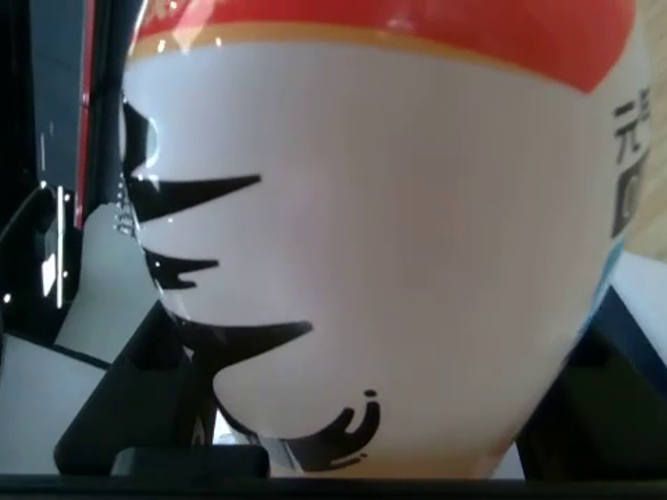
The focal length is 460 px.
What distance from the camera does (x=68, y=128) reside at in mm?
2032

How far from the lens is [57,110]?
1.99 metres

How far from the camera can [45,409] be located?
650mm

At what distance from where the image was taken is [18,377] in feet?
2.00

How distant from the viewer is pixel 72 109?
197.3cm

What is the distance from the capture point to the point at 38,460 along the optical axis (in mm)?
695
